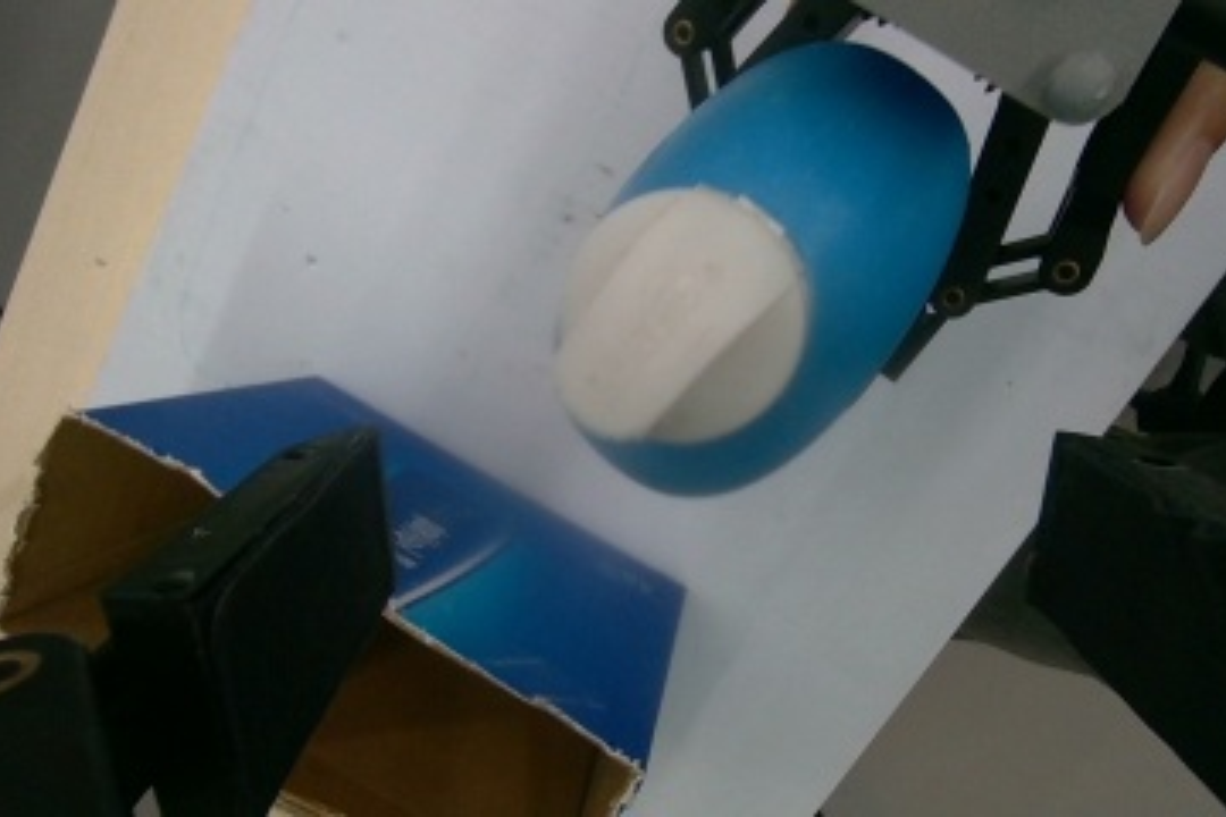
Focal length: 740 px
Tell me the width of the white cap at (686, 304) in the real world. about 3.0 cm
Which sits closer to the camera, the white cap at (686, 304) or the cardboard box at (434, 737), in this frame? the white cap
